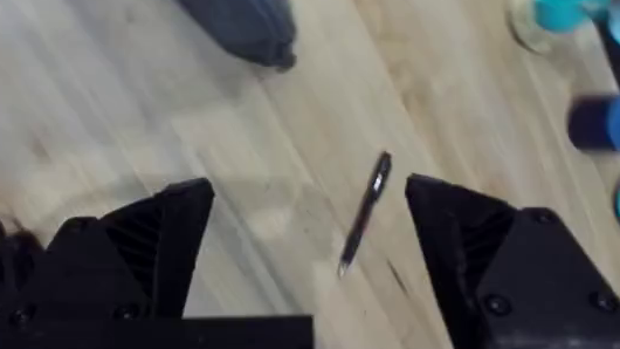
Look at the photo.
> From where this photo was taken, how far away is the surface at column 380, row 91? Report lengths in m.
0.473 metres
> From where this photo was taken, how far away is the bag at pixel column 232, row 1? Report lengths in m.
0.342 metres
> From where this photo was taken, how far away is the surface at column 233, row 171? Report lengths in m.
0.426 metres
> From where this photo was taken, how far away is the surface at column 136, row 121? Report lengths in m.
0.392 metres
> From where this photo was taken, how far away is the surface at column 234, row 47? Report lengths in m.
0.396 metres
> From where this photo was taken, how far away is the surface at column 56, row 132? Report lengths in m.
0.371 metres
